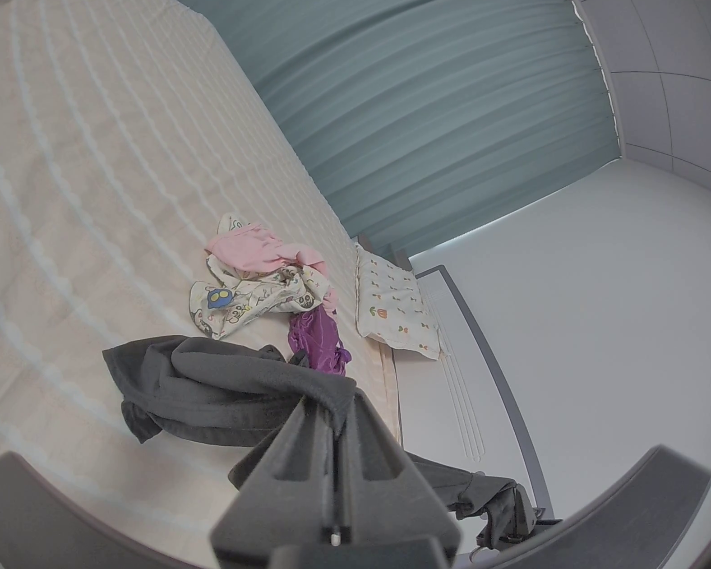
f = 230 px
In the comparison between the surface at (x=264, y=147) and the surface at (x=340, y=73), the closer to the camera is the surface at (x=264, y=147).
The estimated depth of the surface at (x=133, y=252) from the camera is 22.6 centimetres.
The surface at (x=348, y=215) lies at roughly 166.6 centimetres from the camera.
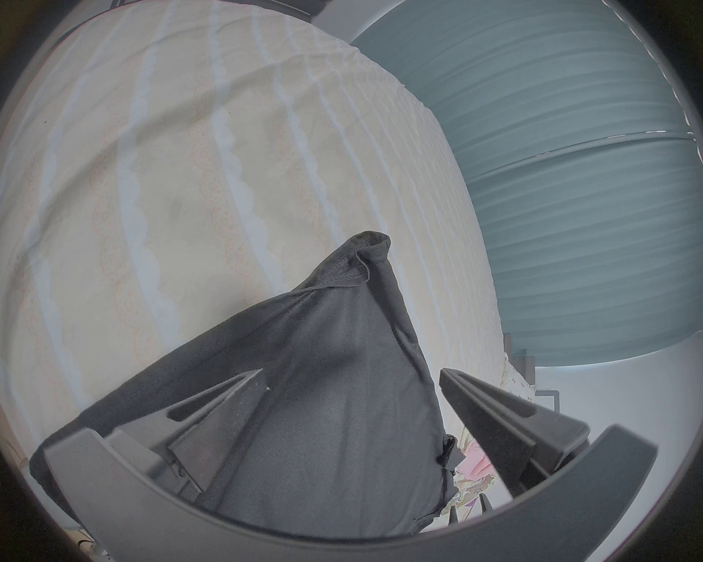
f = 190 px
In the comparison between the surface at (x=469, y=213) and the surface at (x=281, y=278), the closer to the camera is the surface at (x=281, y=278).
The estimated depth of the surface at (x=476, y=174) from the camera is 101.4 centimetres.
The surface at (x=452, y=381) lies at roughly 7.6 centimetres from the camera.
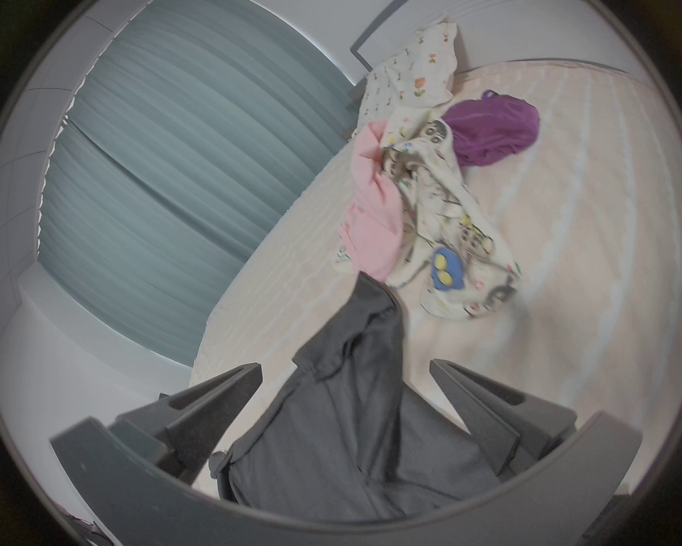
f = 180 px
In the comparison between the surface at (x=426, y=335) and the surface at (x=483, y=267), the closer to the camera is the surface at (x=483, y=267).
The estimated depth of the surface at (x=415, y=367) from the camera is 15.2 centimetres.
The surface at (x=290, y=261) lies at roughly 51.7 centimetres from the camera.
